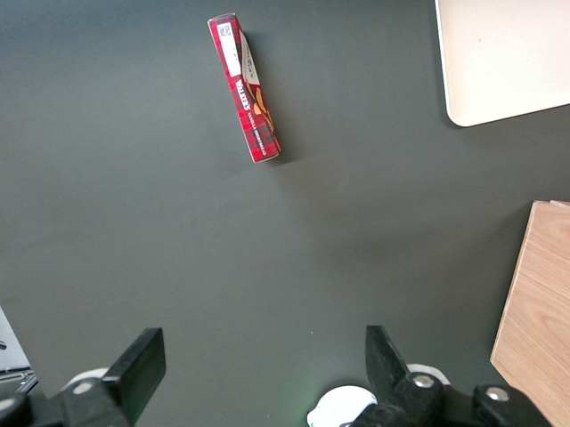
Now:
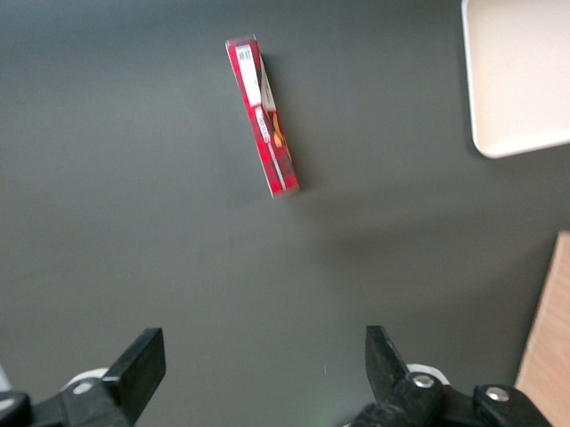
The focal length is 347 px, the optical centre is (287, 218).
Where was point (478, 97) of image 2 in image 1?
[450, 69]
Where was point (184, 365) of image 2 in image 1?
[179, 328]
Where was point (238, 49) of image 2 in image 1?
[219, 26]
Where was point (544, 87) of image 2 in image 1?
[513, 59]
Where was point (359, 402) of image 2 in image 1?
[344, 366]
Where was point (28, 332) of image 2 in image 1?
[36, 296]
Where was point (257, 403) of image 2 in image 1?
[248, 365]
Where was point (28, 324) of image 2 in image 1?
[37, 288]
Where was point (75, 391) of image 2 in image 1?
on the gripper
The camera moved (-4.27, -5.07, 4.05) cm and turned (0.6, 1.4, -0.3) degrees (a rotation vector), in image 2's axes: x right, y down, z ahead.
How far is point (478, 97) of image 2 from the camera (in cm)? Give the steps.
Same point in image 1: (450, 69)
Lens distortion: small
Corrected for the turn = (450, 69) rotated by (-0.6, -1.4, 0.3) degrees = (440, 76)
Parallax in x = 440 − 478 = -38 px
Pixels from centre = 440 − 287 = 153 px
Depth = (focal length × move right − pixels from centre × move ahead) / parallax = (347 × (-4.27) − 153 × 4.05) / (-38) = (-1481.69 − 619.65) / (-38) = -2101.34 / (-38) = 55.3 cm
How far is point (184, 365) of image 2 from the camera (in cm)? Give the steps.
Same point in image 1: (179, 328)
Lens distortion: small
Corrected for the turn = (179, 328) rotated by (-0.6, -1.4, 0.3) degrees = (169, 332)
Parallax in y = 332 − 365 = -33 px
Pixels from centre = 332 − 218 = 114 px
Depth = (focal length × move down − pixels from centre × move ahead) / parallax = (347 × (-5.07) − 114 × 4.05) / (-33) = (-1759.29 − 461.7) / (-33) = -2220.99 / (-33) = 67.3 cm
